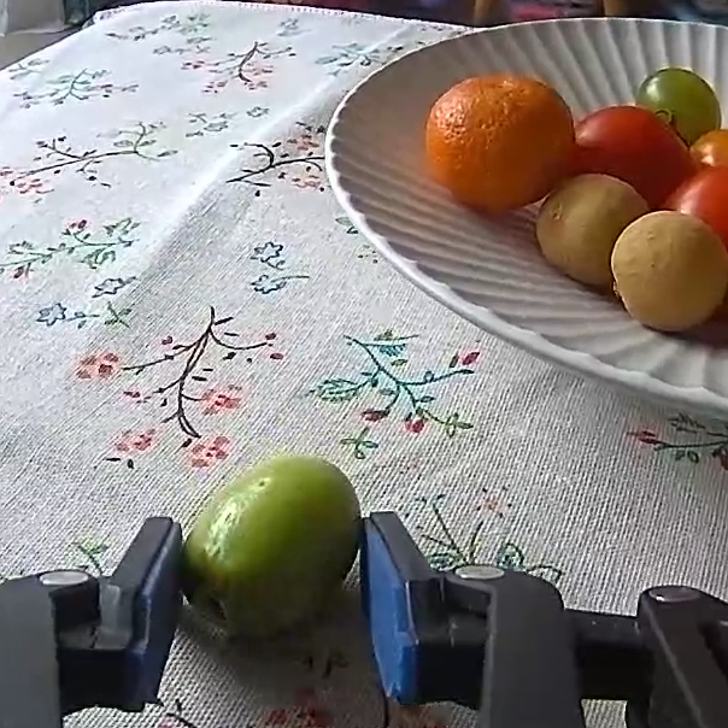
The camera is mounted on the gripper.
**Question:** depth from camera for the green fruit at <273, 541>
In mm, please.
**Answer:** 131 millimetres

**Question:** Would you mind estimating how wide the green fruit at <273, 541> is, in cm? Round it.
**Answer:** 3 centimetres

